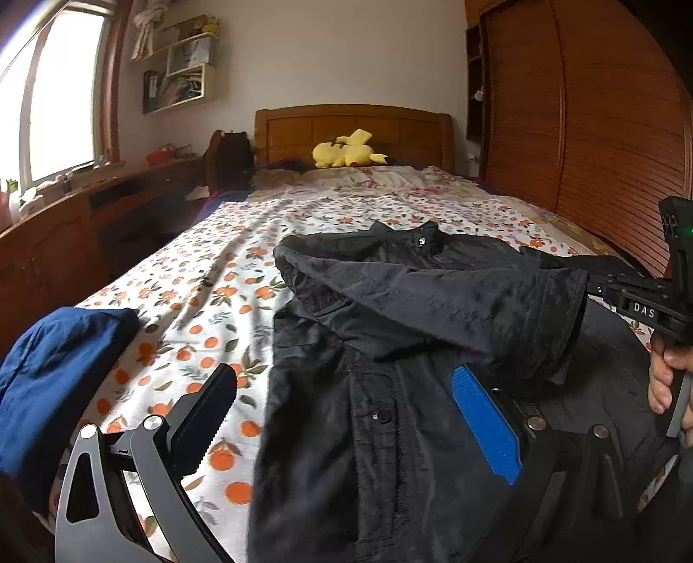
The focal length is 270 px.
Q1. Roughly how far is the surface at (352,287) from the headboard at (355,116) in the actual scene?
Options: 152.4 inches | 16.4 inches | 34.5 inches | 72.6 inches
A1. 72.6 inches

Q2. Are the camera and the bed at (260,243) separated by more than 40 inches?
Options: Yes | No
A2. No

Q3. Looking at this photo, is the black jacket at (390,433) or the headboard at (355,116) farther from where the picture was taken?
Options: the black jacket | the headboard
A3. the headboard

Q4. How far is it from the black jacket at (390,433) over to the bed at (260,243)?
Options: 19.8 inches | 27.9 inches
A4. 19.8 inches

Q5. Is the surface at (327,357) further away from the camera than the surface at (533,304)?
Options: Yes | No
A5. Yes

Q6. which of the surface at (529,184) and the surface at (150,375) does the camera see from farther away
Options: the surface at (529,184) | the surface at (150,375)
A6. the surface at (529,184)

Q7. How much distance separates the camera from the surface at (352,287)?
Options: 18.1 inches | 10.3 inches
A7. 10.3 inches

